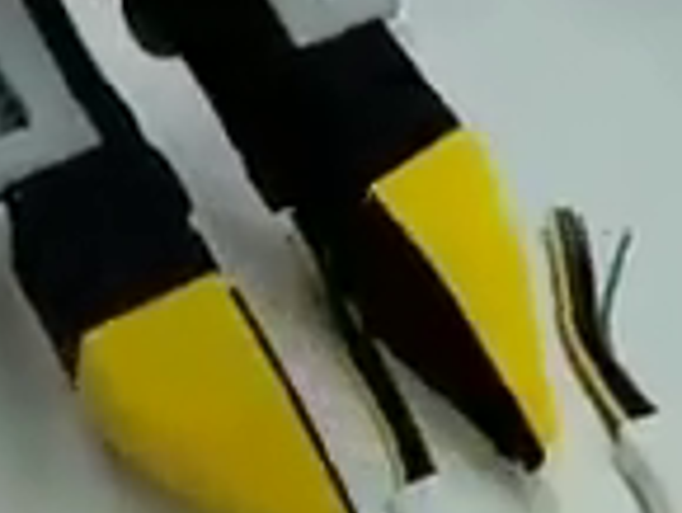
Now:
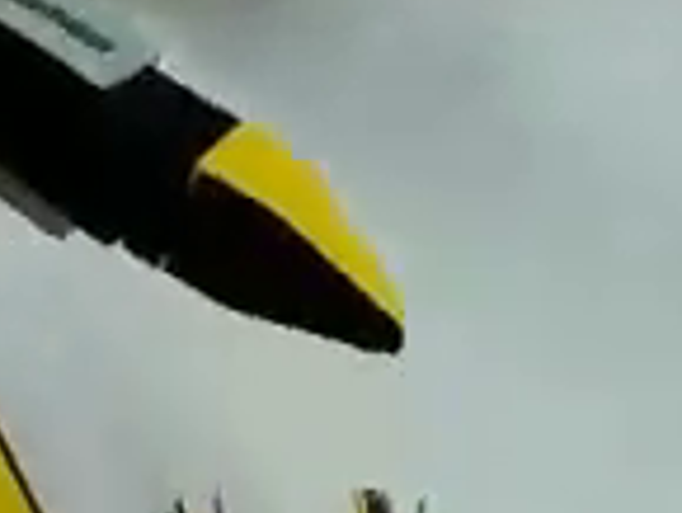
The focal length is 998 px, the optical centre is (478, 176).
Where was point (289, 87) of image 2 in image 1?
out of view
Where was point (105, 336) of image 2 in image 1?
hidden
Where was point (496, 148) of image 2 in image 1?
out of view
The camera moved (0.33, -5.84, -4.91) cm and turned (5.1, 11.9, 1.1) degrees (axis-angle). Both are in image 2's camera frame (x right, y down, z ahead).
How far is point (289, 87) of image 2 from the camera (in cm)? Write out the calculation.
Same point in image 1: out of view, so can't triangulate
Depth by eye ≈ 50.5 cm
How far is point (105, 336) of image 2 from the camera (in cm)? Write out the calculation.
Same point in image 1: hidden, so can't triangulate
Depth by eye ≈ 30.8 cm
